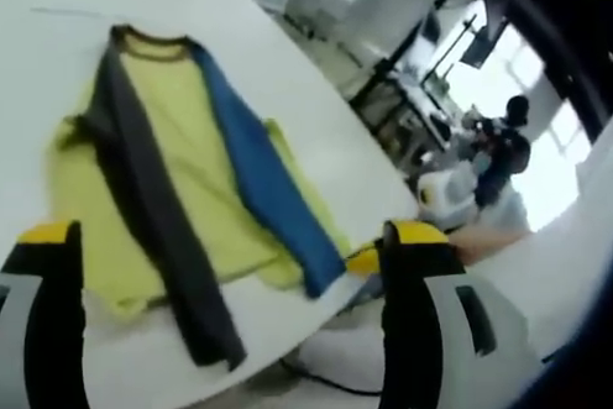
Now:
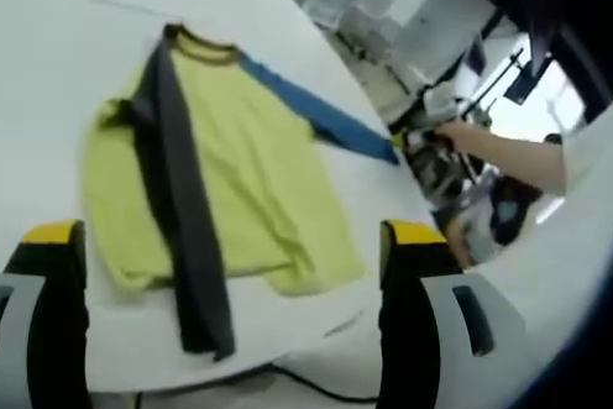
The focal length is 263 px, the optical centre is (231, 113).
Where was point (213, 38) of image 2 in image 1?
[162, 34]
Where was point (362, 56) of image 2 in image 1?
[311, 35]
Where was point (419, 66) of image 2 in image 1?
[373, 41]
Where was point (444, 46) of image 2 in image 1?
[395, 18]
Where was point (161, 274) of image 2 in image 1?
[154, 296]
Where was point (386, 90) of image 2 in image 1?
[338, 66]
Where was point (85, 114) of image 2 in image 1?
[42, 135]
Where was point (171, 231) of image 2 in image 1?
[153, 249]
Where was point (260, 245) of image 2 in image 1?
[245, 246]
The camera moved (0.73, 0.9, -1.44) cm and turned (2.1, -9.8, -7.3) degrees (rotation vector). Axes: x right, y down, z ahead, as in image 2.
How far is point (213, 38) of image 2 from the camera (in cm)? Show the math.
In image 1: (162, 34)
Lens distortion: small
Without the rotation = (162, 34) rotated by (-2.1, 9.8, 7.3) degrees = (218, 41)
Parallax in x = 218 - 213 = 5 px, too small to triangulate
Depth ~ 50.8 cm
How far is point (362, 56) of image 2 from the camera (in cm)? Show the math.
In image 1: (311, 35)
Lens distortion: too large to triangulate
Depth ~ 320.2 cm
